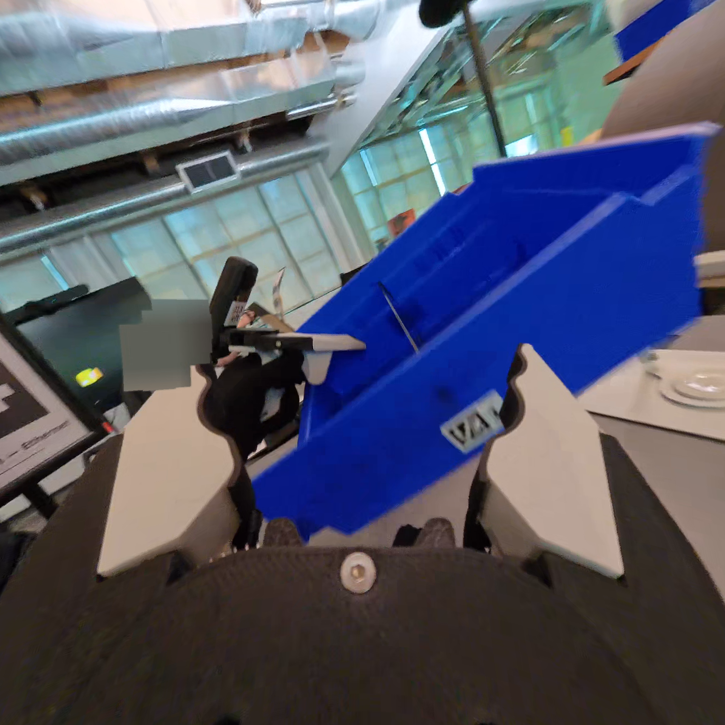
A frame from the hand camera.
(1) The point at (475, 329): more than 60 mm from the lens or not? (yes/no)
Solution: Yes.
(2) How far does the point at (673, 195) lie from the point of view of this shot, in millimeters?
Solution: 122 mm.
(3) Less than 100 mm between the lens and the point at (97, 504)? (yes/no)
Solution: Yes.
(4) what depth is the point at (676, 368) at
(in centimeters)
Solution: 40.0 cm.
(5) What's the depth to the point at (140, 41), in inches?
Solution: 77.9 in.
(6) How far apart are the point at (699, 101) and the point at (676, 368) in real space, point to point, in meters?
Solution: 0.299 m.
